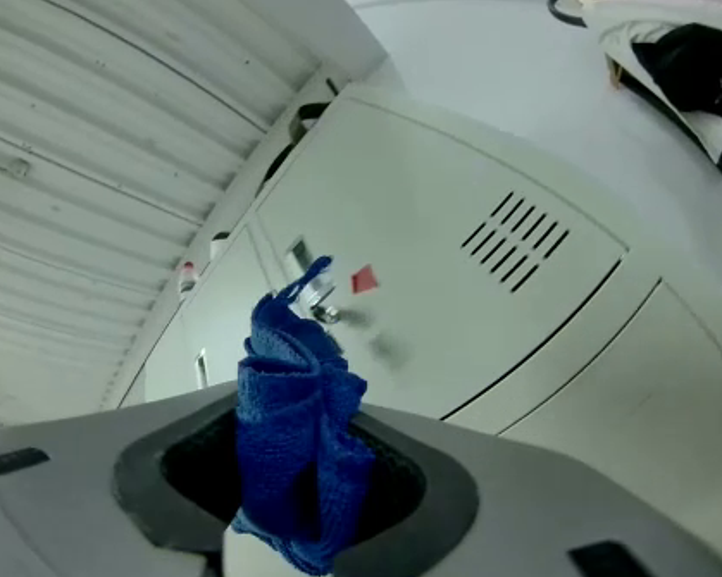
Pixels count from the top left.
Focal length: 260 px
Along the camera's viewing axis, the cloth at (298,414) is 3.0 inches out.
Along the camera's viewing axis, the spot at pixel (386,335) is 9.9 inches out.
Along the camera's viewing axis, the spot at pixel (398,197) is 11.0 inches out.
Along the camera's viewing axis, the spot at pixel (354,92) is 14.5 inches out.
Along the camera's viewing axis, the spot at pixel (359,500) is 2.9 inches out.
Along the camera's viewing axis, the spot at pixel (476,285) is 8.6 inches out.
